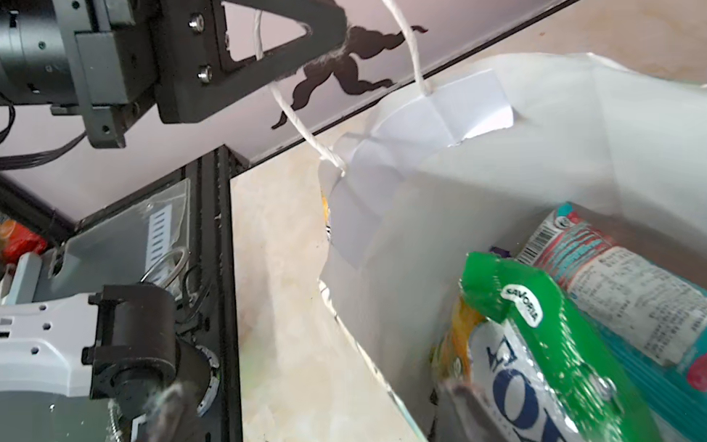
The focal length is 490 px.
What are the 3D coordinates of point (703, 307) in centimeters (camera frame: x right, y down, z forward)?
(16.4, 3.5, 25.5)

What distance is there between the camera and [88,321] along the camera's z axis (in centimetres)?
40.6

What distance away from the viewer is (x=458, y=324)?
0.265 m

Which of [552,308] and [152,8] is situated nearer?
[152,8]

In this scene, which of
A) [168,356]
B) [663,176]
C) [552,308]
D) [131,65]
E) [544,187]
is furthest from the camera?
[168,356]

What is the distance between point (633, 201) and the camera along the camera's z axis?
12.10 inches

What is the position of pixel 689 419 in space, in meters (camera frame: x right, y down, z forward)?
(0.145, 0.077, 0.243)

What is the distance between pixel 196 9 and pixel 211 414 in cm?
41.2

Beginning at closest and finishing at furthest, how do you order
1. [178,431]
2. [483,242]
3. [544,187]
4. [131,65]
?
[178,431] < [131,65] < [544,187] < [483,242]

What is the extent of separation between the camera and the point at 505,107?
253 mm

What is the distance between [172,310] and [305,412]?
0.150 metres

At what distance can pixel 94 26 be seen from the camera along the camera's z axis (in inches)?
6.63

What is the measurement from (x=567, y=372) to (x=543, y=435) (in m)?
0.026

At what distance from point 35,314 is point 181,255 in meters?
0.236

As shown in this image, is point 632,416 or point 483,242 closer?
point 632,416

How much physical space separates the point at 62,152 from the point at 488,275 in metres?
0.603

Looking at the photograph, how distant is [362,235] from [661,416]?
6.03 inches

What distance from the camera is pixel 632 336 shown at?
265mm

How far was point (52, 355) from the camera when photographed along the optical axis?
0.385 m

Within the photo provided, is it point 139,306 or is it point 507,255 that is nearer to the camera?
point 507,255

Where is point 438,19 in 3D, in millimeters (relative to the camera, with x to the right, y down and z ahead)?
(111, -253, 629)

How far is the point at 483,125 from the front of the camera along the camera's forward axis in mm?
264

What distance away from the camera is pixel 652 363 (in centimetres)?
25.7
